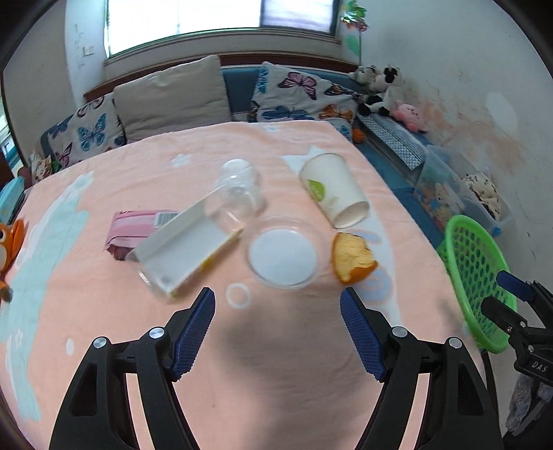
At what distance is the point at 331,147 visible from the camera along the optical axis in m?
0.396

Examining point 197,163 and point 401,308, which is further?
point 197,163

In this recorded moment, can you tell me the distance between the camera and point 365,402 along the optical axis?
138 millimetres

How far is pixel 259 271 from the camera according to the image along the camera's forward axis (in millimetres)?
219

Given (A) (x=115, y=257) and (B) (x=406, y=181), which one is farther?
(B) (x=406, y=181)

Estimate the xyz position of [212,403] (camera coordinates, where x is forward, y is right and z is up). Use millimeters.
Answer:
(134, -54, -144)

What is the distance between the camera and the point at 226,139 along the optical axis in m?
0.389

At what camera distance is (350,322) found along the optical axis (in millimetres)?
97

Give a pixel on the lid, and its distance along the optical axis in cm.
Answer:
(283, 252), 23.6 cm

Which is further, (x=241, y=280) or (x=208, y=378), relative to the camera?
(x=241, y=280)

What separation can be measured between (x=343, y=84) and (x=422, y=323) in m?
1.312

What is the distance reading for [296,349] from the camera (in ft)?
0.566

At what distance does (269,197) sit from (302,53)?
173.7cm

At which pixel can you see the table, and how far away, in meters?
[277, 363], 0.163 meters

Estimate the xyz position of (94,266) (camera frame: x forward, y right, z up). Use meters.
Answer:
(0.203, -0.239, -0.040)

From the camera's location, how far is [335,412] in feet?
0.438

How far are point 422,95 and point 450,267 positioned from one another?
1.162 meters

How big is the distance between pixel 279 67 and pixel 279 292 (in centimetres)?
113.0

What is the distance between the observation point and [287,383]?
152 millimetres
